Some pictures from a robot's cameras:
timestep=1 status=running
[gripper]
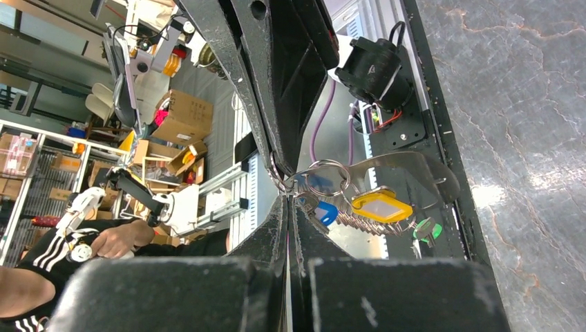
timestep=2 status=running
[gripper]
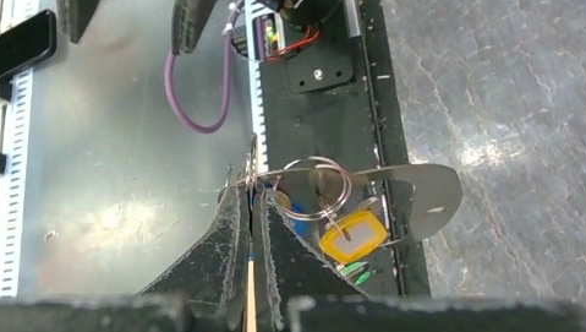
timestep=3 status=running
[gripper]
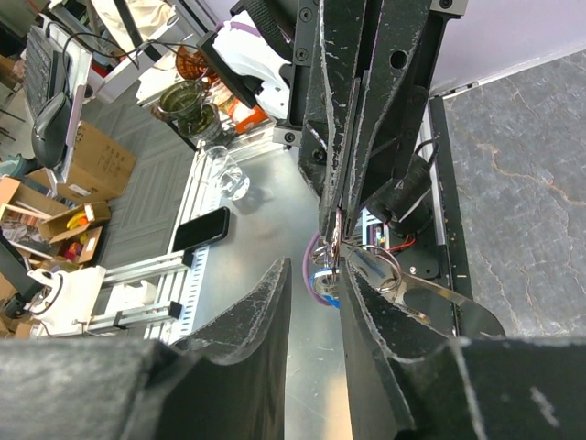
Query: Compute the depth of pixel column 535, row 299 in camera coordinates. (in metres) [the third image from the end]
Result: Pixel column 535, row 299 sits 0.338 m from the camera.
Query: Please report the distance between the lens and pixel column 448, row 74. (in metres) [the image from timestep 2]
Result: From where the picture was taken, pixel column 448, row 74 is about 0.503 m away.
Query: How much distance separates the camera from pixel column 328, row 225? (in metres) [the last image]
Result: Relative to the camera, pixel column 328, row 225 sits at a depth of 0.149 m.
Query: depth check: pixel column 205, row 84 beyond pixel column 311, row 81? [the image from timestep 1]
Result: Yes
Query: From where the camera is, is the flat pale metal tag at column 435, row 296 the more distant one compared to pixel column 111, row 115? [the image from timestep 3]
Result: No
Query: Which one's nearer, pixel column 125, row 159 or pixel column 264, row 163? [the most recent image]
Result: Comparing how far pixel column 125, row 159 and pixel column 264, row 163 are from the camera, the nearer is pixel column 264, row 163.
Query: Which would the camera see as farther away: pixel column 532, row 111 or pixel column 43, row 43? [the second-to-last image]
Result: Measured from the camera, the farther of pixel column 532, row 111 and pixel column 43, row 43 is pixel column 43, row 43.
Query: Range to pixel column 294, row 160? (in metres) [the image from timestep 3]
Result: From where the picture was taken, pixel column 294, row 160 is about 0.811 m away.
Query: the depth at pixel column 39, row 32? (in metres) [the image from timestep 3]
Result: The range from the camera to pixel column 39, row 32 is 0.714 m.
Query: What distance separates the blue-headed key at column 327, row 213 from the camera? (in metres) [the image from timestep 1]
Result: From the lens, the blue-headed key at column 327, row 213 is about 0.166 m away.
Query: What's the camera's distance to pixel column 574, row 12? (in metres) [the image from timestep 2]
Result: The distance between the lens and pixel column 574, row 12 is 0.474 m.
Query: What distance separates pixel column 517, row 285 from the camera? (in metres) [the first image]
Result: The distance from the camera to pixel column 517, row 285 comes out to 0.353 m.
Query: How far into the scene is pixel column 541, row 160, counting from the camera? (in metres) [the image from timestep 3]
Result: Seen from the camera, pixel column 541, row 160 lies at a depth of 0.529 m.
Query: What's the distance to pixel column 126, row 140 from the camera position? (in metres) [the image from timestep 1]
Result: The camera is separated from pixel column 126, row 140 by 3.845 m.
